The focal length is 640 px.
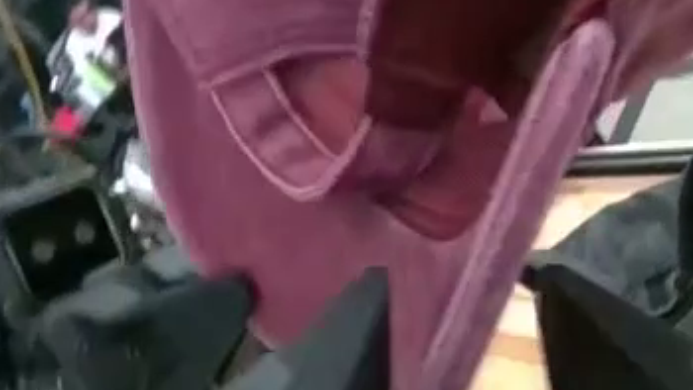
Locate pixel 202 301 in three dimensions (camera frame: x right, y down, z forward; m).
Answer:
(-0.047, 0.036, 0.221)

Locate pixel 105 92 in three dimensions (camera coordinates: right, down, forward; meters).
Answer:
(-1.400, -0.607, 3.960)

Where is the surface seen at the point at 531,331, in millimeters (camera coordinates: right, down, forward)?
(169, 125, 575)

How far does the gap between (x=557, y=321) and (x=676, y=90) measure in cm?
203.3

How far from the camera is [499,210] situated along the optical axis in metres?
0.08

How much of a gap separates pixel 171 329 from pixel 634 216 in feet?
1.49

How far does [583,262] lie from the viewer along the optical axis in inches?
22.43

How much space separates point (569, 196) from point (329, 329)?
613mm

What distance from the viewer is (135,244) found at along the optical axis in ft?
1.02

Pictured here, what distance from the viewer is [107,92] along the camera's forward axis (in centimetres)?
395.9

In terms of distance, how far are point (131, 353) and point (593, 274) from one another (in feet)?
1.42

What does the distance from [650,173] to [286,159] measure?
0.53m

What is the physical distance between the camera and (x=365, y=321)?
8.4 cm

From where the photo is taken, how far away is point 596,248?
1.857 ft

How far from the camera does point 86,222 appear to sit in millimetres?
293

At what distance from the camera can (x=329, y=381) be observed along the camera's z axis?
0.226 ft

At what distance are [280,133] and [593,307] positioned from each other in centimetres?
9.6

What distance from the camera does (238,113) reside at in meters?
0.16
